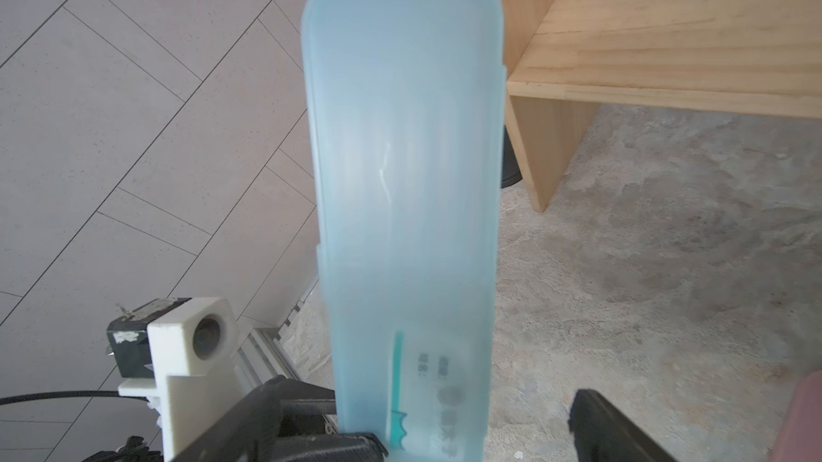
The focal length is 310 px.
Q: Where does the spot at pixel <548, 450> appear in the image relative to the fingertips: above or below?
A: below
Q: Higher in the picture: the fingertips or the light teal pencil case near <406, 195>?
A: the light teal pencil case near <406, 195>
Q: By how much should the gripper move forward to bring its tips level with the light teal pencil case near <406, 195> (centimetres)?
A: 5.5 centimetres
